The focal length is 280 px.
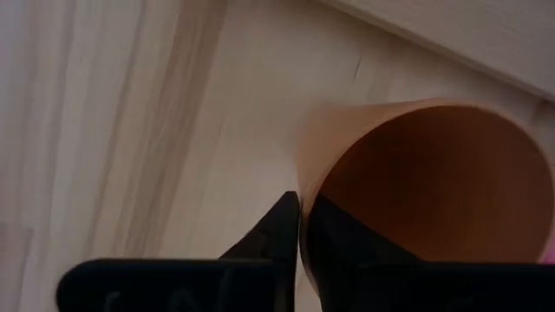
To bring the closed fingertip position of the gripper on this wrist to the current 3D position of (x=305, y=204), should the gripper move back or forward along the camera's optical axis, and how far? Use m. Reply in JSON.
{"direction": "back", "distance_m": 0.020}

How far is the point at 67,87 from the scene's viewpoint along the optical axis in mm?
186

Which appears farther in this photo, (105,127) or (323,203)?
(105,127)

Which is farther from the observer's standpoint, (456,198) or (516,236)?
(456,198)

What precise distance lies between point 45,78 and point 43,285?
158 millimetres

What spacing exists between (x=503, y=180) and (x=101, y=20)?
9.38 inches

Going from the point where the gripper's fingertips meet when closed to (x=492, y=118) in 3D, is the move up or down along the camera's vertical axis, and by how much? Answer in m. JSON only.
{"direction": "up", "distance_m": 0.033}

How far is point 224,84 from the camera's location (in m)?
0.20

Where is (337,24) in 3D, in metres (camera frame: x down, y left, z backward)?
(-0.094, -0.041, -0.195)

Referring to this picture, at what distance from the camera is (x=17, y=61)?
0.591ft

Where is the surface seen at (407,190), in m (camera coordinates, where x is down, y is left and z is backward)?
(0.017, -0.071, -0.155)

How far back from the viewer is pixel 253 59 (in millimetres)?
195

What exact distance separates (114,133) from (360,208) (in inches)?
6.82

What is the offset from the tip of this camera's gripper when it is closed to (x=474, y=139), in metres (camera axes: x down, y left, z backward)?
(-0.027, -0.069, -0.003)

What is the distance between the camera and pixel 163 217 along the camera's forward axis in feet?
0.70

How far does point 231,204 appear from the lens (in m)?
0.22

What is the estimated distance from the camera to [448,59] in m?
0.21

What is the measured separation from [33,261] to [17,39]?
0.520 feet

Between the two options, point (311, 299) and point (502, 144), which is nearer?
point (502, 144)

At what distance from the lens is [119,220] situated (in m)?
0.21

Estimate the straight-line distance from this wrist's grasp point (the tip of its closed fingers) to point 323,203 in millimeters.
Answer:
18

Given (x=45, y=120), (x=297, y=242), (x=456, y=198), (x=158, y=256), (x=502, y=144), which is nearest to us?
(x=297, y=242)

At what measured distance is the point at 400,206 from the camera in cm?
15.5

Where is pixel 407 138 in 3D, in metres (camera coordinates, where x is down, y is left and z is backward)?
(-0.011, -0.067, -0.147)

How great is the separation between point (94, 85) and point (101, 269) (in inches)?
7.69

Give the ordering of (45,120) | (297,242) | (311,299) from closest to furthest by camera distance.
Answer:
(297,242) < (45,120) < (311,299)

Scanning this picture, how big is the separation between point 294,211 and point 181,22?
0.16m
